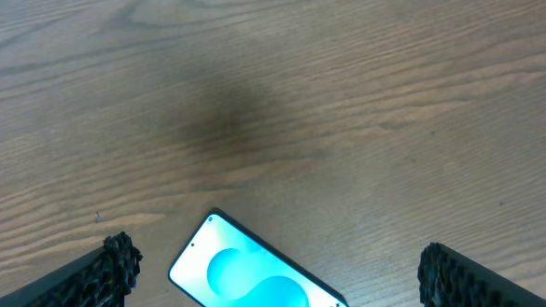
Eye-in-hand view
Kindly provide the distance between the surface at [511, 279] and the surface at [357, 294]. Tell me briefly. Best guess: 14.2 centimetres.
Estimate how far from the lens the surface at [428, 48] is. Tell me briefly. Roughly 34.6 centimetres from the viewpoint.
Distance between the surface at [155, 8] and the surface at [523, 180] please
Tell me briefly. About 45.7 centimetres apart.
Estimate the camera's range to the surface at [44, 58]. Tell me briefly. It's about 36.6 centimetres away.
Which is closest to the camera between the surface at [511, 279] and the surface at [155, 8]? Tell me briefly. That would be the surface at [511, 279].
